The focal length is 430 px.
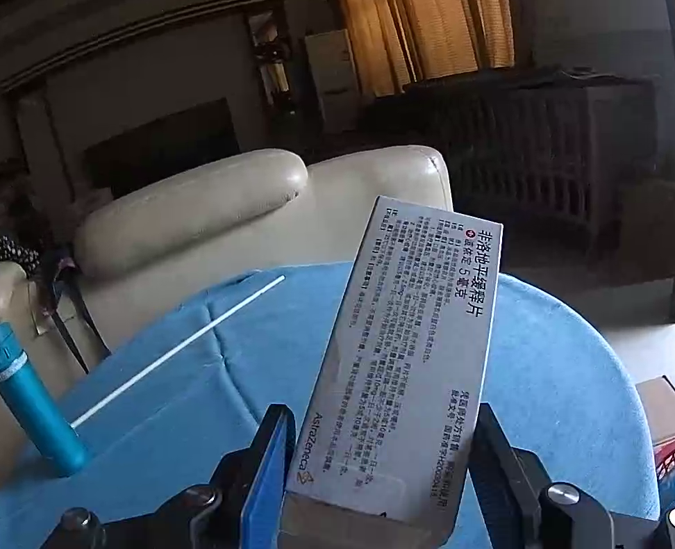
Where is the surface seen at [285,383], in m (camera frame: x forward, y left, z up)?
(0.545, 0.070, -0.141)

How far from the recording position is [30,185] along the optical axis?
348.6 cm

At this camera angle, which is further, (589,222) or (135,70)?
(135,70)

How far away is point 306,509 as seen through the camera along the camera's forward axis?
9.5cm

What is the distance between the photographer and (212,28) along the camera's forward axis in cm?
404.7

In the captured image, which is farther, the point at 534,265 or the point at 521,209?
the point at 521,209

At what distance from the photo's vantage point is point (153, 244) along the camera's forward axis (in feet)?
2.625

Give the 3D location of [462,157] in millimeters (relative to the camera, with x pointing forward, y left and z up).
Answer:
(2521, -766, 742)

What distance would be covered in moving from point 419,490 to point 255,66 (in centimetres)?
501.8

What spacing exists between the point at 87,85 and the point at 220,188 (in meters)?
4.222

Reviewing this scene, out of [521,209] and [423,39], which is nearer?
[521,209]

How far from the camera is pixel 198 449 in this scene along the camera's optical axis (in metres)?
0.460

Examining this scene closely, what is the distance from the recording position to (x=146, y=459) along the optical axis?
460 millimetres

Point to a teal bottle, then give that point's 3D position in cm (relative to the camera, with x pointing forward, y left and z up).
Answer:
[29,397], at (42.0, 39.4, -14.4)

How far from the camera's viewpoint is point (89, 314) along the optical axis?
799 mm

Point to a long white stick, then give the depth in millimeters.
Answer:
(176, 350), 698 millimeters

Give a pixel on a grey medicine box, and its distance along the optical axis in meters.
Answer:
(410,376), 0.110 meters

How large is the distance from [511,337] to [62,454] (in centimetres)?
62.0

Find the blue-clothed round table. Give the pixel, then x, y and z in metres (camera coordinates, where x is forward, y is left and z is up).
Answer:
(555,383), at (0.415, -0.240, -0.118)

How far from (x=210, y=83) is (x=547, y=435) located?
479.1 cm

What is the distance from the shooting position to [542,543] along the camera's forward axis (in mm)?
61

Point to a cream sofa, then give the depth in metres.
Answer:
[237,217], 0.857 metres
